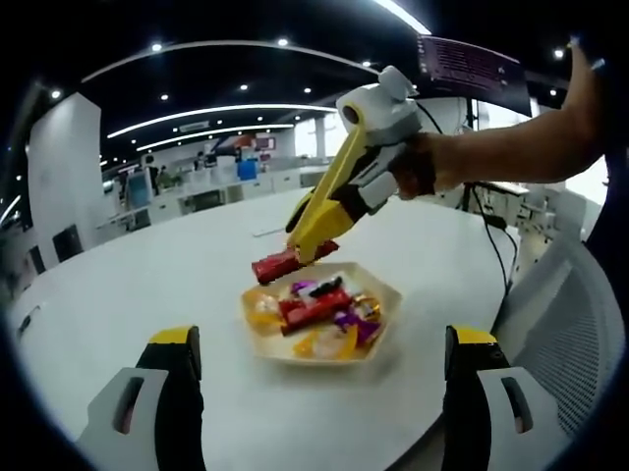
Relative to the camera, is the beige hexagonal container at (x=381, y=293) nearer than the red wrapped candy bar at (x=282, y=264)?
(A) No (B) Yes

A

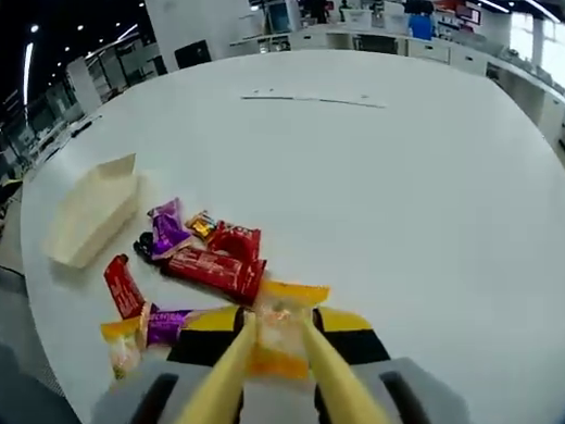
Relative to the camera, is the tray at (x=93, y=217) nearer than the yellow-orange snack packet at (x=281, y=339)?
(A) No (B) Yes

A

